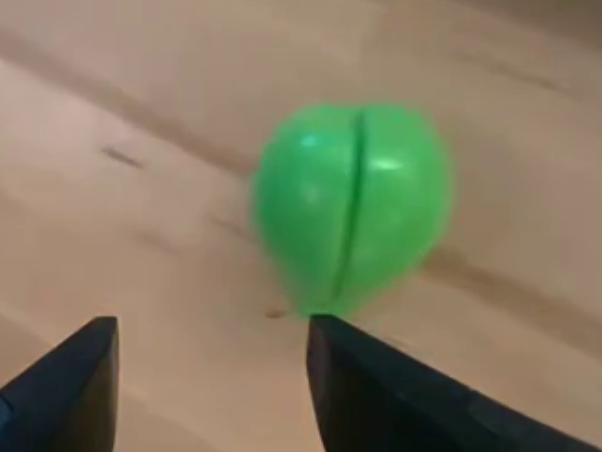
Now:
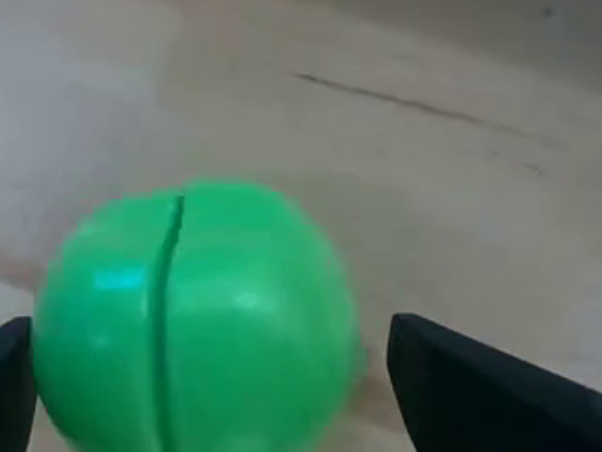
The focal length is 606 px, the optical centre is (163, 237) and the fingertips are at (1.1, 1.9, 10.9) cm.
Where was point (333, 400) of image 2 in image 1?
[415, 257]
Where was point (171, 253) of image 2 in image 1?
[365, 138]
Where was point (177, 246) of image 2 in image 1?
[368, 134]
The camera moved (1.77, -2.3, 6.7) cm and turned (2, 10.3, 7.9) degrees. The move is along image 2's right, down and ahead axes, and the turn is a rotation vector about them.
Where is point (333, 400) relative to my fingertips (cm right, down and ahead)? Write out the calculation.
Same point in image 1: (415, 257)
Lens distortion: small
With the camera's turn undone = (415, 257) rotated by (-2, -10.3, -7.9) degrees = (297, 251)
Parallax in y = 251 - 400 = -149 px
Pixels from centre = 251 - 237 = 14 px
Depth = (focal length * move down - pixels from centre * move ahead) / parallax = (606 * (-2.3) - 14 * 6.7) / (-149) = (-1393.8 - 93.8) / (-149) = -1487.6 / (-149) = 10.0 cm
Right of the camera = (x - centre x) * depth / focal length = (333 - 163) * 10.0 / 606 = 2.8 cm
Down from the camera = (y - centre y) * depth / focal length = (400 - 237) * 10.0 / 606 = 2.7 cm
From the fingertips = (right, down, depth) - fingertips = (2.8, 2.7, 10.0) - (1.1, 1.9, 10.9) = (1.7, 0.8, -0.9) cm
Between the fingers? yes
